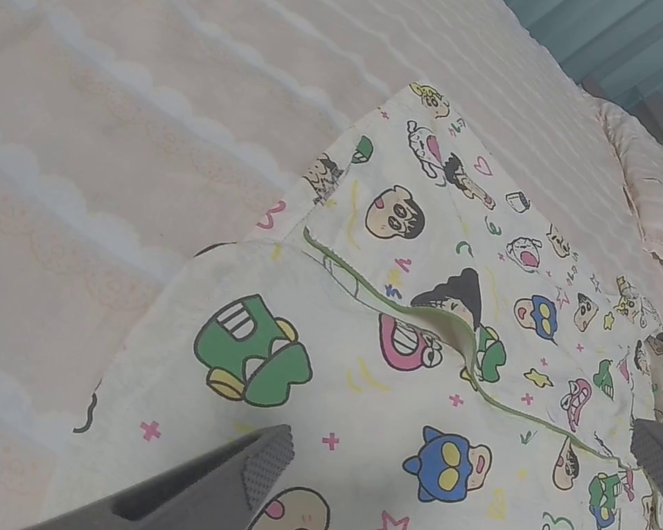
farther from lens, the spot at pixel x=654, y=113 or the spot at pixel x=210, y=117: The spot at pixel x=654, y=113.
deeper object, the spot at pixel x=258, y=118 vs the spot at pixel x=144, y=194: The spot at pixel x=258, y=118.
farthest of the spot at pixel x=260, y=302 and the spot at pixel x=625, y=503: The spot at pixel x=625, y=503.
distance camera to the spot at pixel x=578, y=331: 0.285 metres.
